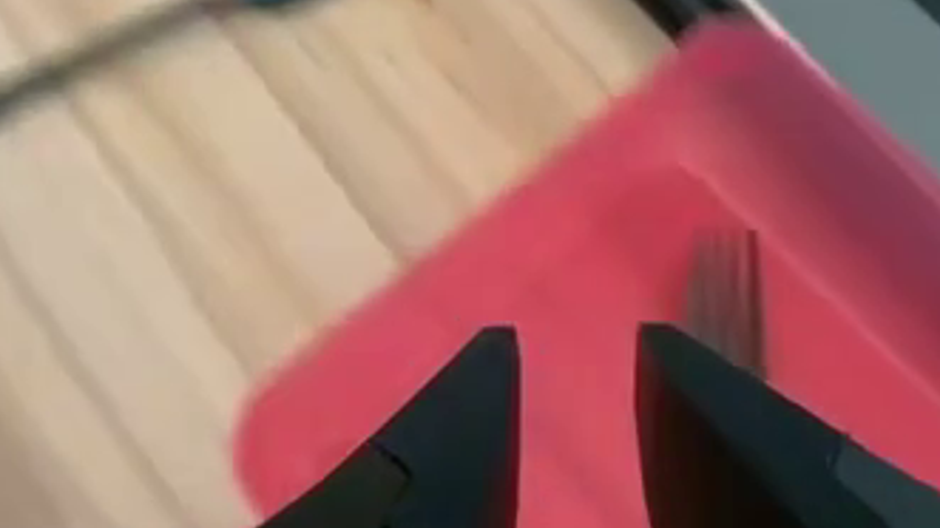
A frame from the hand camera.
Along the gripper's pointing direction, the fork at (722, 288) lies ahead of the fingertips by 0.168 m.
To bring the tool in line with the fork at (722, 288), nudge it right.
